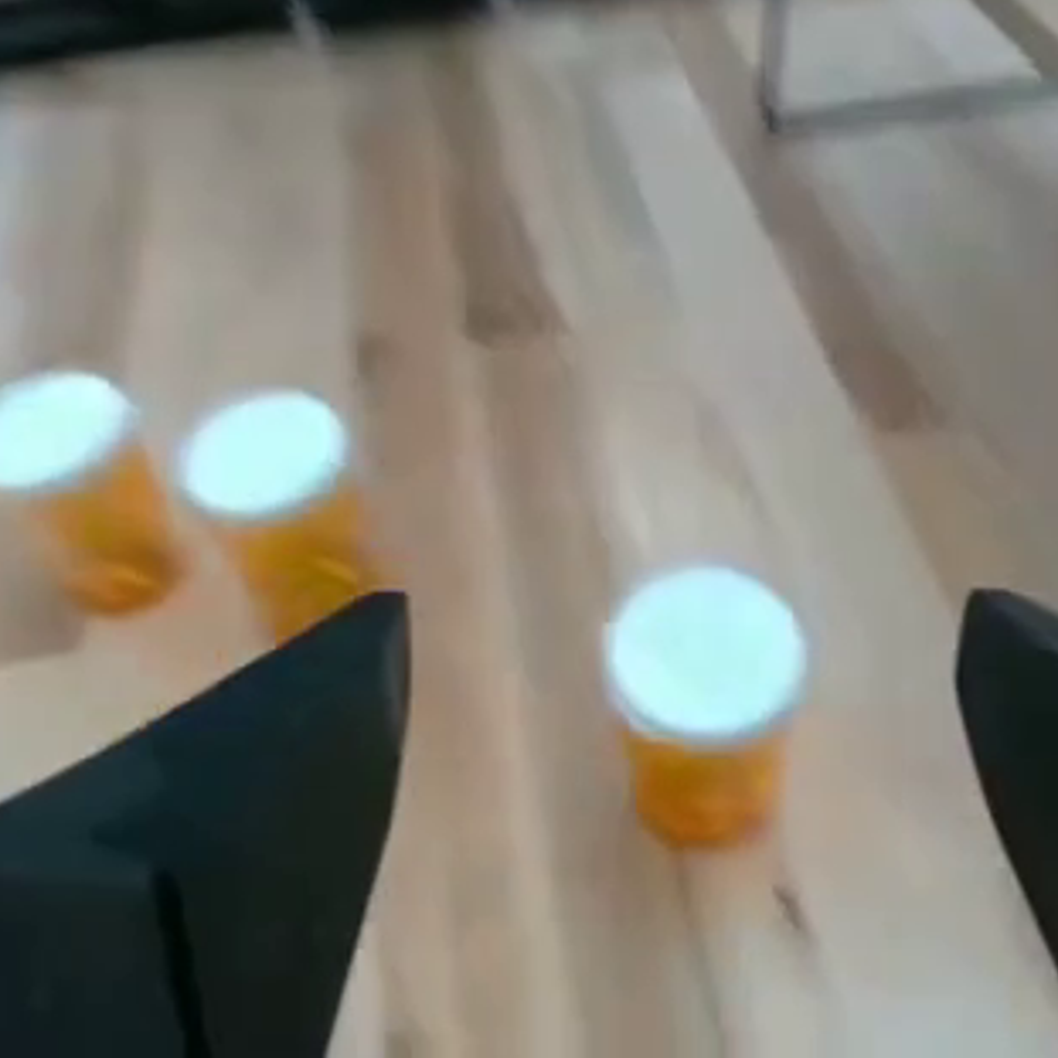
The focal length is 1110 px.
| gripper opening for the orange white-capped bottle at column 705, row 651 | 4.0cm |
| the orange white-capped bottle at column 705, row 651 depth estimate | 25.2cm |
